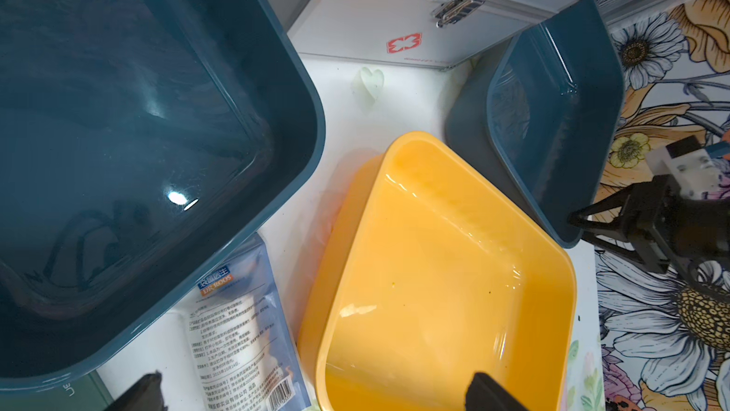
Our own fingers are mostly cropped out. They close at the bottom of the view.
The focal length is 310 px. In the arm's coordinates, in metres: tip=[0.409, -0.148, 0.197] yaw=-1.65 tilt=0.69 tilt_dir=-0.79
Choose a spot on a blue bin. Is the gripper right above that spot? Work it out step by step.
Blue bin: pixel (102, 121)
Going straight down, the gripper lands at: (217, 292)
Error right in the picture ~ -0.077 m
Error up in the picture ~ 0.118 m
Picture right, in the arm's axes = (cos(yaw), sin(yaw)) = (cos(-1.65), sin(-1.65)) = (-0.079, -0.997)
Picture up, in the arm's axes = (-sin(yaw), cos(yaw)) = (0.997, -0.079)
Move = error right * picture right + error up * picture up = -0.077 * (-0.079, -0.997) + 0.118 * (0.997, -0.079) = (0.124, 0.067) m
Target = tip + move = (0.409, -0.148) + (0.124, 0.067) = (0.533, -0.081) m
Distance to move = sqrt(0.124**2 + 0.067**2) = 0.141 m
Lined up (within 0.02 m)? 0.141 >= 0.02, so no
